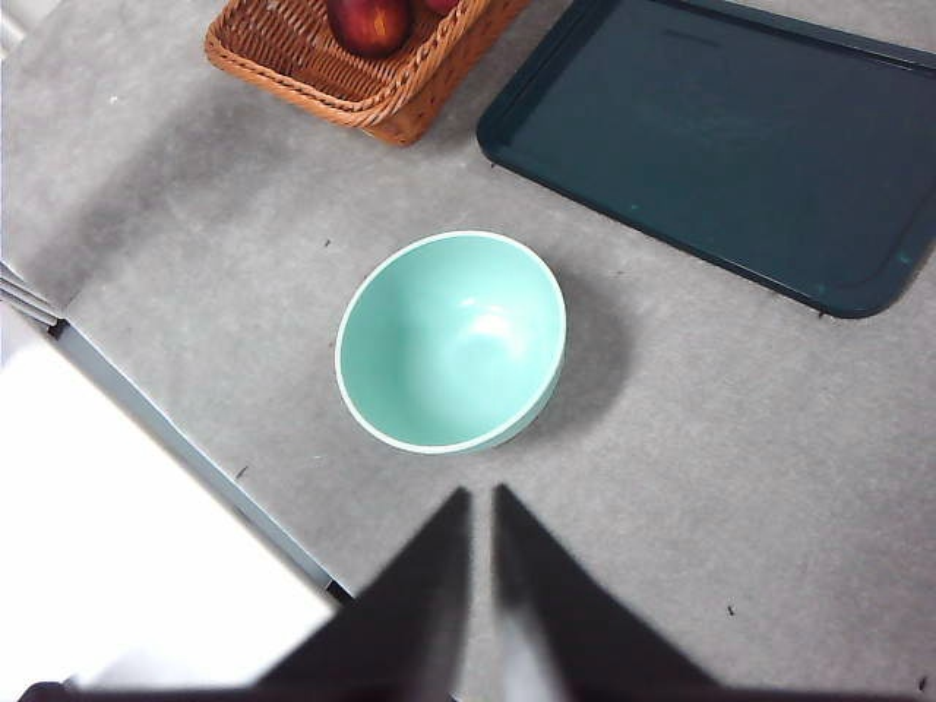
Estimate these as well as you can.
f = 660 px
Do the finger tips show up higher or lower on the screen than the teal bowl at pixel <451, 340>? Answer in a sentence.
The finger tips are lower in the photo.
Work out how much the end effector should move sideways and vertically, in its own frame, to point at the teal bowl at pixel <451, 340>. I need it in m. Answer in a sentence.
The sideways and vertical offset from the gripper's axis to the teal bowl at pixel <451, 340> is 0.017 metres to the left and 0.062 metres down.
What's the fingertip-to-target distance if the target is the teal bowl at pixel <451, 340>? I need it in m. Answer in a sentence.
Distance from the claw tips to the teal bowl at pixel <451, 340> is estimated at 0.264 metres.
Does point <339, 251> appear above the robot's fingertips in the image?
Yes.
